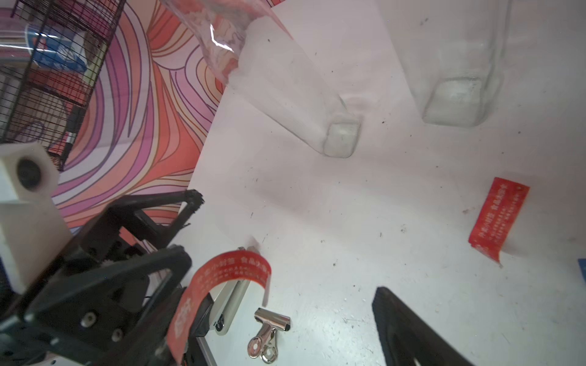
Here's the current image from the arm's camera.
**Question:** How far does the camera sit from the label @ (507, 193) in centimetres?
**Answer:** roughly 17.1 cm

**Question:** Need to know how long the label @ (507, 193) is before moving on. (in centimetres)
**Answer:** roughly 6.1 cm

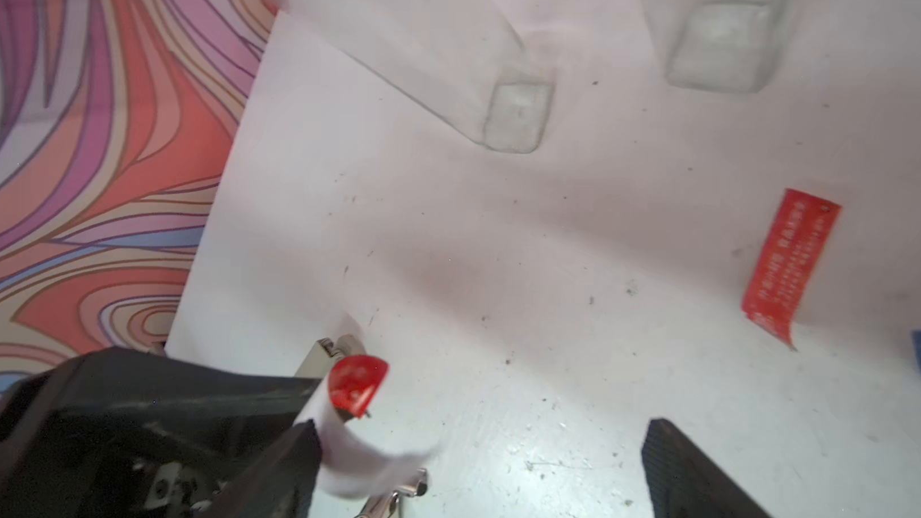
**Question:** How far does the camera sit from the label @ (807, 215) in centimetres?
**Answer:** roughly 17.6 cm

